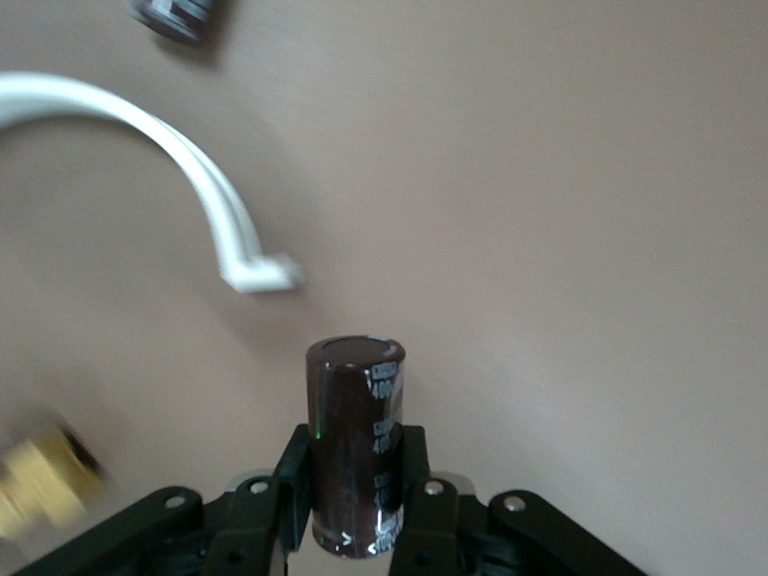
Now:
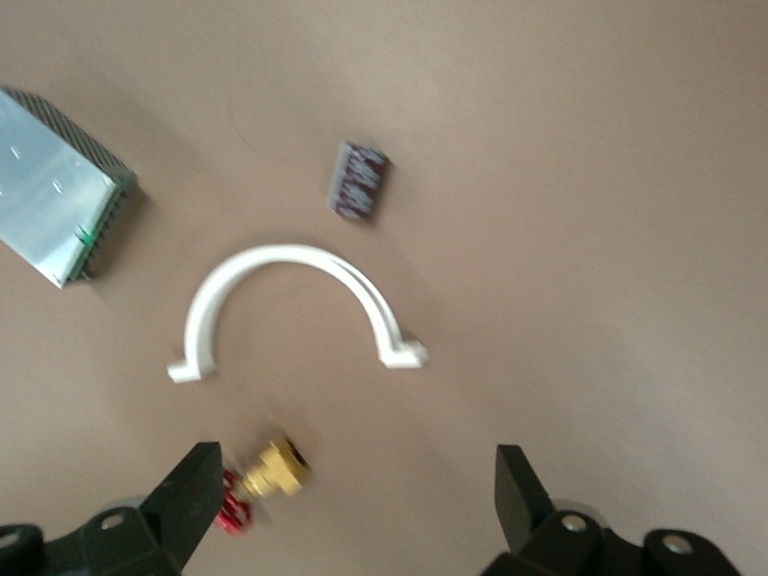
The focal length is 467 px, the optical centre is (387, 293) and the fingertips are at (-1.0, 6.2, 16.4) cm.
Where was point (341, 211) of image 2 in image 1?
[151, 14]
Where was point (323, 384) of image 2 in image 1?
[129, 328]
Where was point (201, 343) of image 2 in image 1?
out of view
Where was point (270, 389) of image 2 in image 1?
[33, 342]
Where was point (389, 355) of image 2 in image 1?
[239, 272]
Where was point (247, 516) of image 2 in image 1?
out of view
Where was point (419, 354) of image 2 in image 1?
[288, 272]
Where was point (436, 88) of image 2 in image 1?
out of view
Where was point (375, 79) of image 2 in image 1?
out of view
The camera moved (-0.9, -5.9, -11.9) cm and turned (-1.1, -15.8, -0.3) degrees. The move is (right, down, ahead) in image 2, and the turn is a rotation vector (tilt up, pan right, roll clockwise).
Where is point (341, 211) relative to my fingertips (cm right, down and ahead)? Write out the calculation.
In image 1: (151, 14)
Lens distortion: small
With the camera's turn undone = (151, 14) rotated by (1.1, 15.8, 0.3) degrees = (296, 27)
Shift in y = 27 - 211 = -184 px
Pixels from centre = 27 - 293 = -266 px
Depth = (focal length · move down - pixels from centre · move ahead) / shift = (467 · (-5.9) - (-266) · (-11.9)) / (-184) = (-2755.3 - 3165.4) / (-184) = -5920.7 / (-184) = 32.2 cm
Right of the camera = (x - centre x) · depth / focal length = (341 - 387) · 32.2 / 467 = -3.2 cm
Down from the camera = (y - centre y) · depth / focal length = (211 - 293) · 32.2 / 467 = -5.7 cm
From the fingertips = (right, down, depth) - fingertips = (-3.2, -5.7, 32.2) - (-1.0, 6.2, 16.4) = (-2.2, -11.9, 15.8) cm
Between the fingers? no
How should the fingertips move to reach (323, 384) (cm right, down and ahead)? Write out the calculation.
In image 1: (129, 328)
Lens distortion: small
With the camera's turn undone = (129, 328) rotated by (1.1, 15.8, 0.3) degrees = (278, 315)
Shift in y = 315 - 384 = -69 px
Pixels from centre = 315 - 293 = 22 px
Depth = (focal length · move down - pixels from centre · move ahead) / shift = (467 · (-5.9) - 22 · (-11.9)) / (-69) = (-2755.3 - (-261.8)) / (-69) = -2493.5 / (-69) = 36.1 cm
Right of the camera = (x - centre x) · depth / focal length = (323 - 387) · 36.1 / 467 = -4.9 cm
Down from the camera = (y - centre y) · depth / focal length = (384 - 293) · 36.1 / 467 = 7.0 cm
From the fingertips = (right, down, depth) - fingertips = (-4.9, 7.0, 36.1) - (-1.0, 6.2, 16.4) = (-3.9, 0.8, 19.7) cm
Between the fingers? no
